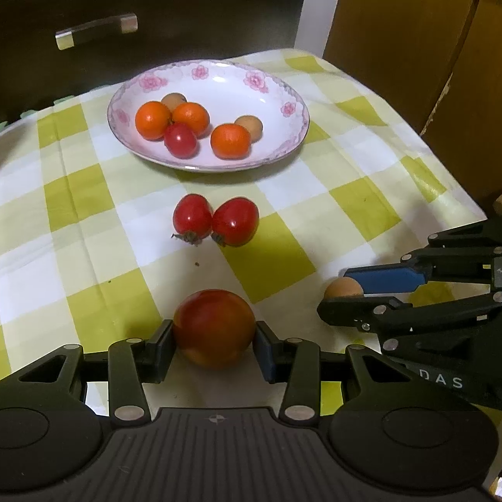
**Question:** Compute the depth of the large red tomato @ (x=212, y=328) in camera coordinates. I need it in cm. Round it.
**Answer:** ~13 centimeters

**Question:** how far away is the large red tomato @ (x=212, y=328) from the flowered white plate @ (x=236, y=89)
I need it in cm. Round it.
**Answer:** ~27 centimeters

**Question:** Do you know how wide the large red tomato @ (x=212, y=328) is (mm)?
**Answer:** ~39 millimeters

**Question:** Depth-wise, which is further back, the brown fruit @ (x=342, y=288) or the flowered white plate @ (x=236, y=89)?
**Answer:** The flowered white plate

